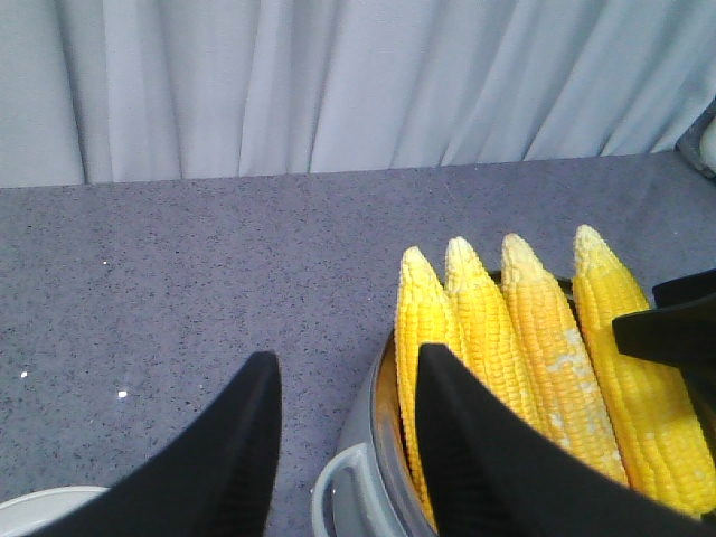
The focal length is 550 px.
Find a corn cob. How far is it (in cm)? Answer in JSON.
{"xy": [571, 402], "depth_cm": 33.4}
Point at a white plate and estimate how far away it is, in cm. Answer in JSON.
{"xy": [24, 514], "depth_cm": 32.9}
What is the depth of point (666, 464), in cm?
32.0
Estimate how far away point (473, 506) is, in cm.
8.0
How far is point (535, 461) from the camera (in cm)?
7.5
